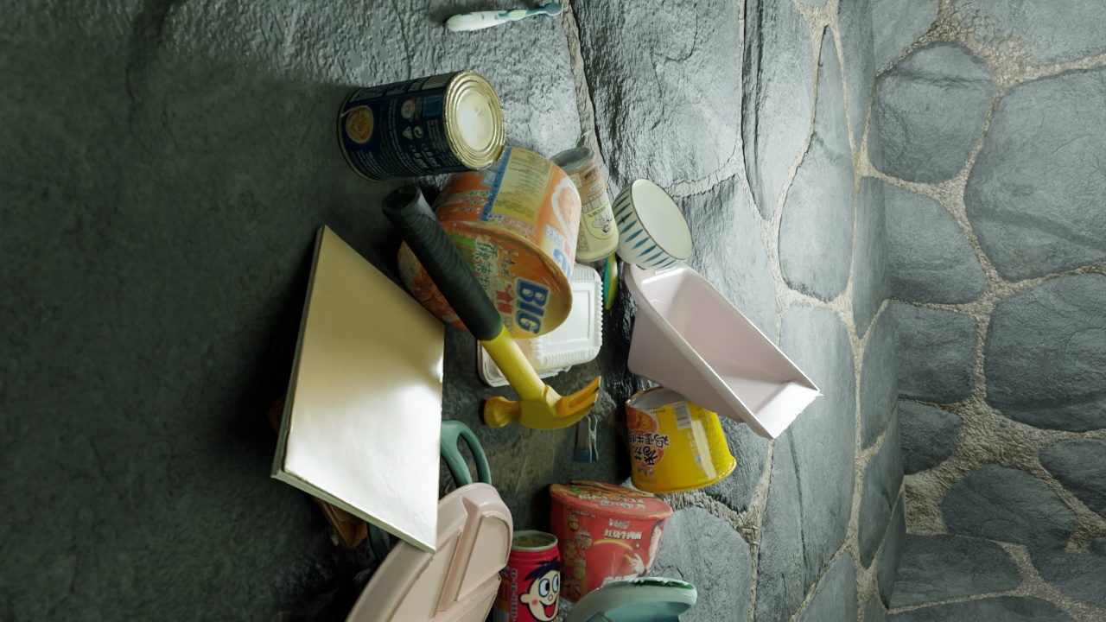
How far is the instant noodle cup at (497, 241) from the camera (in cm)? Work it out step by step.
Edge pixels: (517, 147), (517, 339)
True span ≈ 16.7 cm
Span in pixels = 339 − 147 = 192 px
Focal length ≈ 790 px
Depth = focal length × true span / span in pixels = 790 × 16.7 / 192 = 68.7 cm
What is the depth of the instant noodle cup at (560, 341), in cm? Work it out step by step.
Edge pixels: (479, 378), (601, 278)
True span ≈ 16.3 cm
Span in pixels = √((601 − 479)² + (378 − 278)²) = 158 px
Depth = focal length × true span / span in pixels = 790 × 16.3 / 158 = 81.5 cm
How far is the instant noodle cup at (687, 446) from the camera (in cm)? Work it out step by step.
Edge pixels: (630, 462), (736, 462)
True span ≈ 13.7 cm
Span in pixels = 736 − 630 = 106 px
Depth = focal length × true span / span in pixels = 790 × 13.7 / 106 = 102.1 cm
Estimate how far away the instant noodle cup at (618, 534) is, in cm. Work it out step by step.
Edge pixels: (550, 513), (672, 513)
True span ≈ 13.4 cm
Span in pixels = 672 − 550 = 122 px
Depth = focal length × true span / span in pixels = 790 × 13.4 / 122 = 86.8 cm
